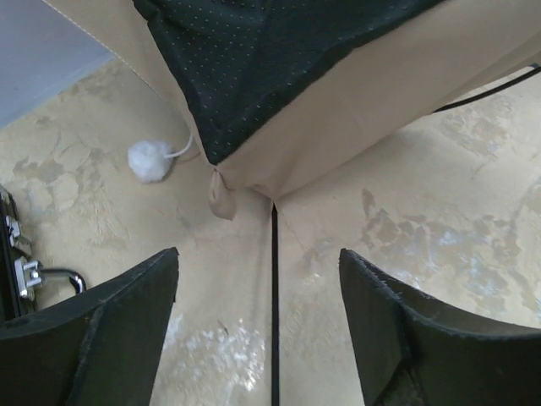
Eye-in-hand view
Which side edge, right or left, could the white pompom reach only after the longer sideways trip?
Right
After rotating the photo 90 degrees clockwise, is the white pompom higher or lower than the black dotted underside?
Higher
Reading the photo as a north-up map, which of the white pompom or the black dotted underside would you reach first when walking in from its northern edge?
The black dotted underside
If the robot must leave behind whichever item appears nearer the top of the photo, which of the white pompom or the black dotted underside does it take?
The white pompom
